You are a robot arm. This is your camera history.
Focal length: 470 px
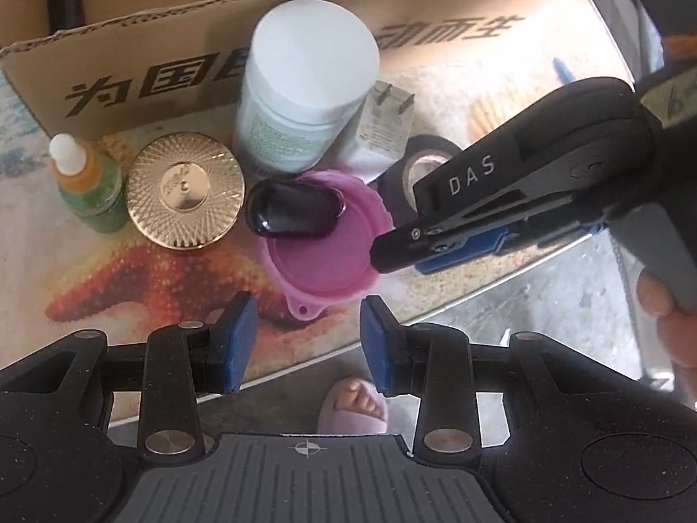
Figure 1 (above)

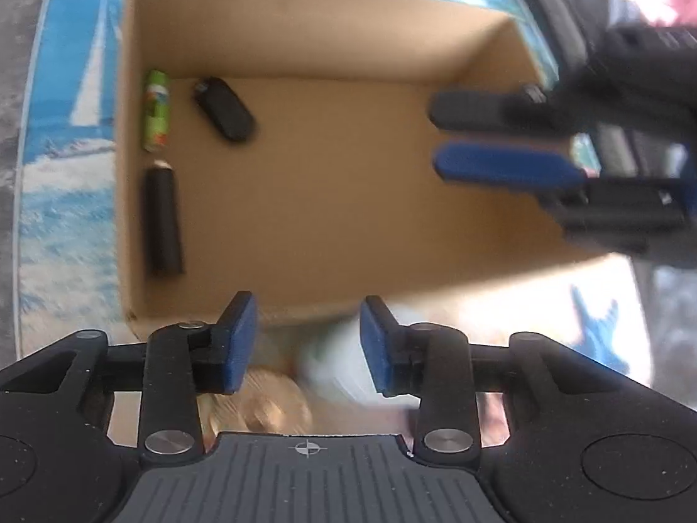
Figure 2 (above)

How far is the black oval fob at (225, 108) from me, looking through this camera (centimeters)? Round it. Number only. 35
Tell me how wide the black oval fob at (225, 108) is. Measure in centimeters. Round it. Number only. 3
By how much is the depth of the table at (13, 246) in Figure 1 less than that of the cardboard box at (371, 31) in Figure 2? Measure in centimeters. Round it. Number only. 13
